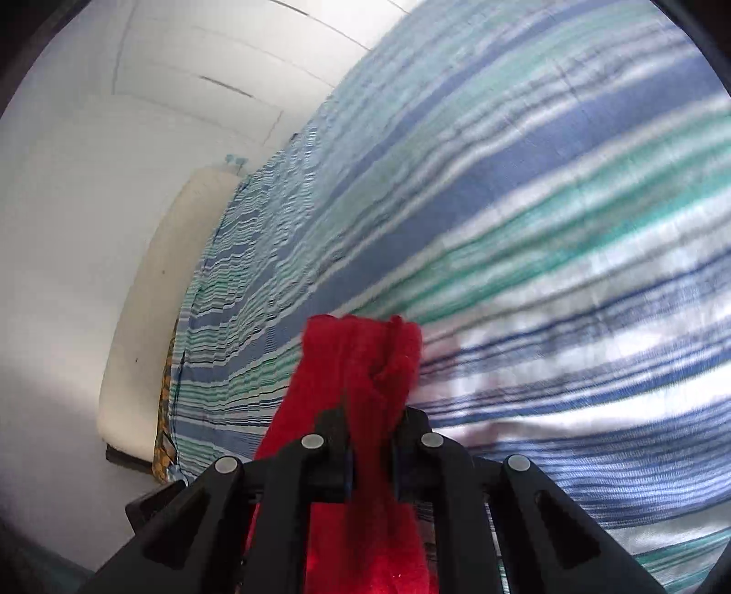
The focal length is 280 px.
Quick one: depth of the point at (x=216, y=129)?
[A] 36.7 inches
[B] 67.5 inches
B
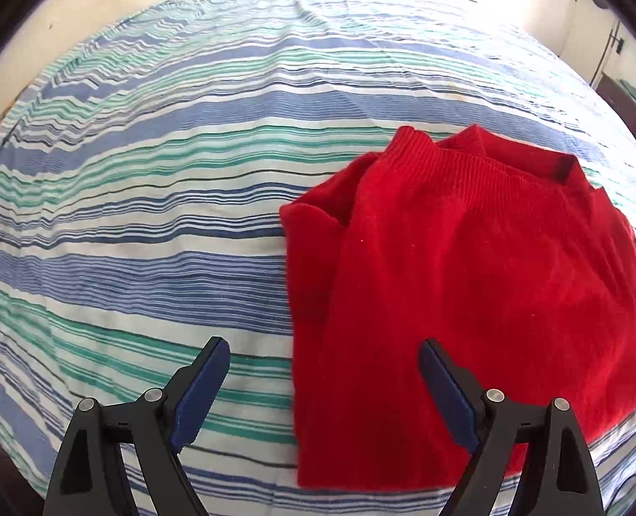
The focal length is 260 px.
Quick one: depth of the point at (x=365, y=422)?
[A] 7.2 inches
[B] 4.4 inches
B
